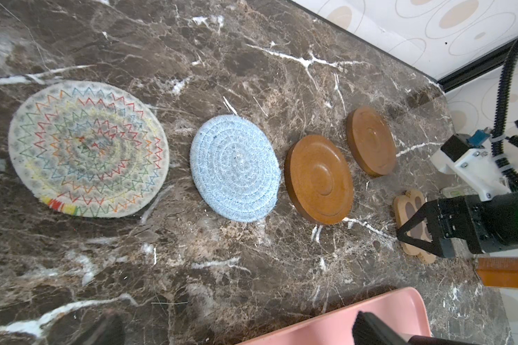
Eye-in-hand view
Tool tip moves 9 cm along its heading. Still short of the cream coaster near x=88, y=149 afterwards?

yes

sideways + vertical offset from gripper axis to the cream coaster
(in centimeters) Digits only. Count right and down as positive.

(-11, -4)

